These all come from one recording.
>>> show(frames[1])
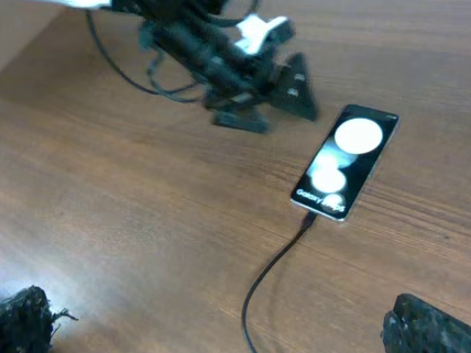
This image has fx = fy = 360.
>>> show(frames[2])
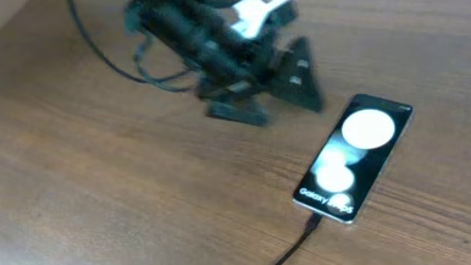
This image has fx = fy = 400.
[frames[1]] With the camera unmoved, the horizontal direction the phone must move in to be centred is left.
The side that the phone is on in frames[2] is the right.
